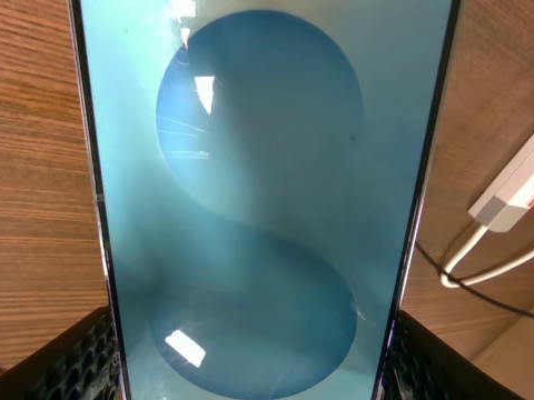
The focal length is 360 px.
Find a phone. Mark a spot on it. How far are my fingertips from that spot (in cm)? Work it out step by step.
Where the fingertips would meet: at (248, 328), depth ≈ 9.5 cm
Phone: at (259, 100), depth ≈ 6.9 cm
Forward = object depth - fingertip depth = 6.9 - 9.5 = -2.6 cm
Right of the fingertips ≈ 0.2 cm
Down from the fingertips ≈ -5.3 cm
Total distance = sqrt(forward^2 + right^2 + down^2) = sqrt((-2.6)^2 + 0.2^2 + (-5.3)^2) = 5.9 cm
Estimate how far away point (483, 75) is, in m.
0.25
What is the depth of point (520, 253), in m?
0.46
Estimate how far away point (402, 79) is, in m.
0.07
